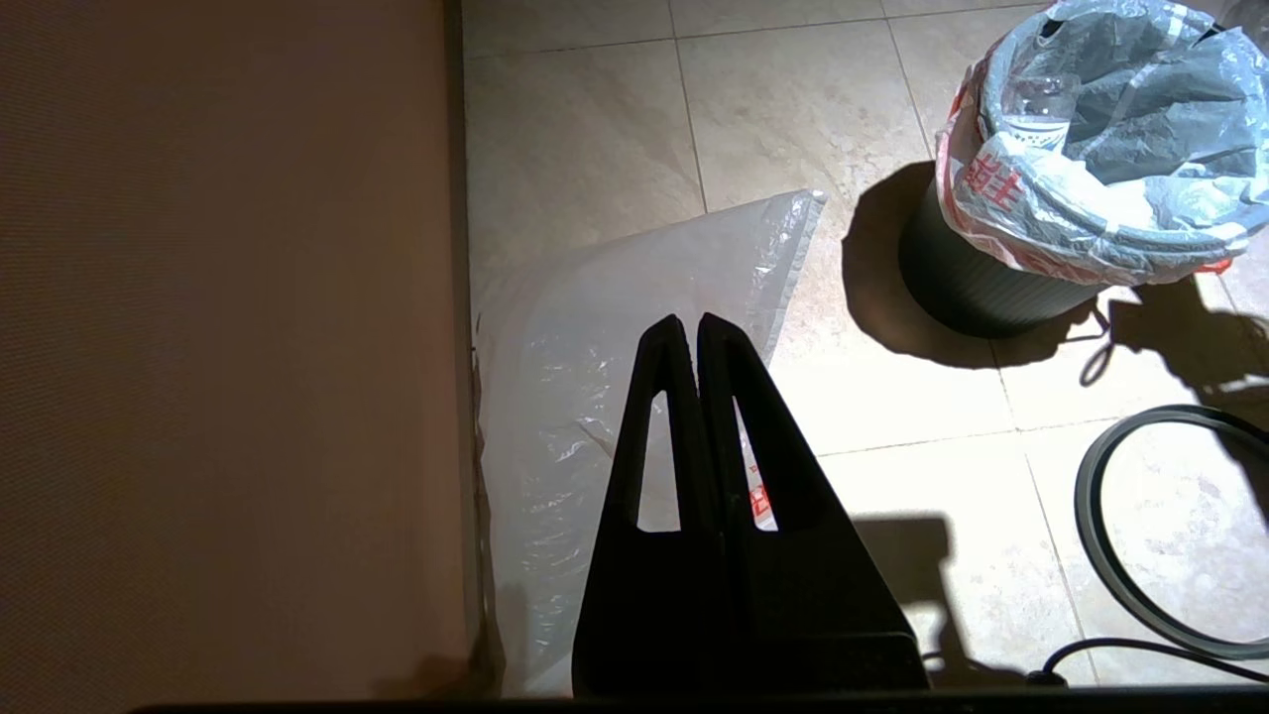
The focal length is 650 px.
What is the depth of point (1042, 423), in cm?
72.4
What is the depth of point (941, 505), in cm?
70.0
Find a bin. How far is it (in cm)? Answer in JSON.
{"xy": [956, 284], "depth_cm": 69.2}
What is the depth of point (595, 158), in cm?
86.8
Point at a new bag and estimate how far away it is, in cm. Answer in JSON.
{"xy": [604, 397], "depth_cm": 48.0}
